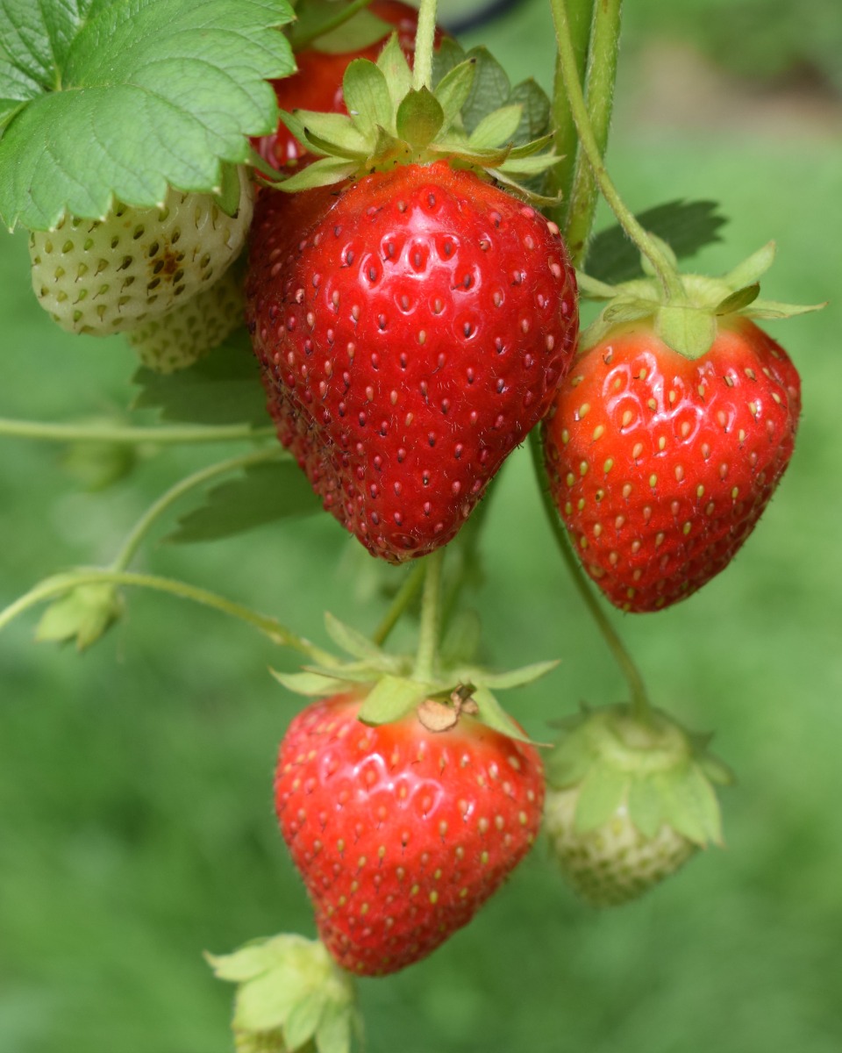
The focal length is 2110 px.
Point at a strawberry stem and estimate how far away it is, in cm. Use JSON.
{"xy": [586, 590], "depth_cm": 25.6}
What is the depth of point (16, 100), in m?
0.208
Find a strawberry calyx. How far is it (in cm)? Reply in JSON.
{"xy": [412, 128], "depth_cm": 20.5}
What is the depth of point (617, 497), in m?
0.223
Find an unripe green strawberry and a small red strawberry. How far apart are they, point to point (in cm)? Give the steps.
Unripe green strawberry: at (137, 260), depth ≈ 21.0 cm
Small red strawberry: at (672, 441), depth ≈ 22.0 cm
Offset across the image ≈ 5.7 cm
Depth offset = 22.0 - 21.0 = 1.0 cm
Straight-line distance = √(offset across the image² + depth offset²) = √(5.7² + 1.0²) = 5.8 cm
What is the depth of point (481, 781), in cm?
23.9
